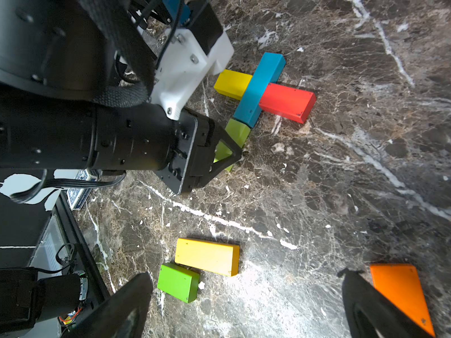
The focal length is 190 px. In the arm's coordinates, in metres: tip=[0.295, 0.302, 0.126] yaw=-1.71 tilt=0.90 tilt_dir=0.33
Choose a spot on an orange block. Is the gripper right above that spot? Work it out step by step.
Orange block: pixel (399, 292)
Going straight down, the gripper lands at: (300, 261)
Error right in the picture ≈ 0.074 m
Error up in the picture ≈ -0.015 m
Picture right, in the arm's axes = (cos(yaw), sin(yaw)) = (cos(-1.71), sin(-1.71)) = (-0.139, -0.990)
Picture up, in the arm's axes = (-sin(yaw), cos(yaw)) = (0.990, -0.139)
Move = error right × picture right + error up × picture up = 0.074 × (-0.139, -0.990) + (-0.015) × (0.990, -0.139) = (-0.025, -0.071) m
Target = tip + move = (0.295, 0.302) + (-0.025, -0.071) = (0.270, 0.231) m
Distance to move = √((-0.025)² + (-0.071)²) = 0.075 m
Lined up (within 0.02 m)? 0.075 ≥ 0.02, so no
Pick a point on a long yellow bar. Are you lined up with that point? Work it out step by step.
Long yellow bar: pixel (206, 256)
Going straight down, the gripper lands at: (300, 261)
Error right in the picture ≈ -0.109 m
Error up in the picture ≈ 0.001 m
Picture right, in the arm's axes = (cos(yaw), sin(yaw)) = (cos(-1.71), sin(-1.71)) = (-0.139, -0.990)
Picture up, in the arm's axes = (-sin(yaw), cos(yaw)) = (0.990, -0.139)
Move = error right × picture right + error up × picture up = -0.109 × (-0.139, -0.990) + 0.001 × (0.990, -0.139) = (0.016, 0.108) m
Target = tip + move = (0.295, 0.302) + (0.016, 0.108) = (0.311, 0.410) m
Distance to move = √(0.016² + 0.108²) = 0.109 m
Lined up (within 0.02 m)? 0.109 ≥ 0.02, so no
